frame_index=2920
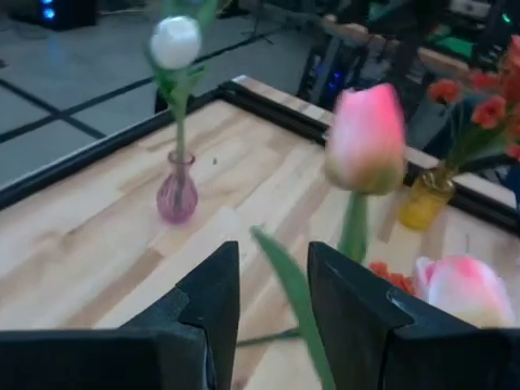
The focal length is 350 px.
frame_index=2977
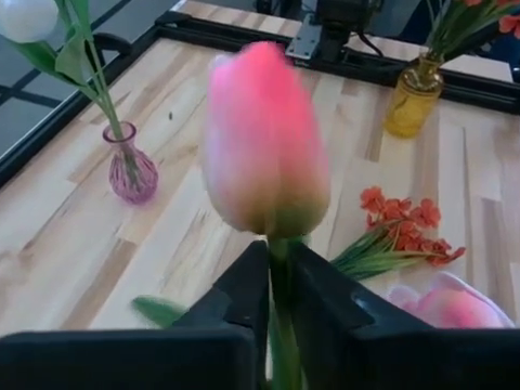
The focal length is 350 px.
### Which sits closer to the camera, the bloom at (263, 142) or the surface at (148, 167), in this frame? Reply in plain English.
Going with the bloom at (263, 142).

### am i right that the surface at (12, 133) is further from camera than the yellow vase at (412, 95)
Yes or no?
yes

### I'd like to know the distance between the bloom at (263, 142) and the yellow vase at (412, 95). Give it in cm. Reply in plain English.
Estimated: 52.3 centimeters.

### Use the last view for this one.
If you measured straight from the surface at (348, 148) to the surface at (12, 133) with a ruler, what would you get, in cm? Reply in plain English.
Just about 184.0 centimeters.

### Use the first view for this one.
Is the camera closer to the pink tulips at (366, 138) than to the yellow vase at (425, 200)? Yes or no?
yes

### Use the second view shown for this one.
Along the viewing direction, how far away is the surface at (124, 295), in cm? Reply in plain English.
Maybe 38.9 centimeters.

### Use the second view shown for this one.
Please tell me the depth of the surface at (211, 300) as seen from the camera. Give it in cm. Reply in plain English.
6.8 centimeters, roughly.

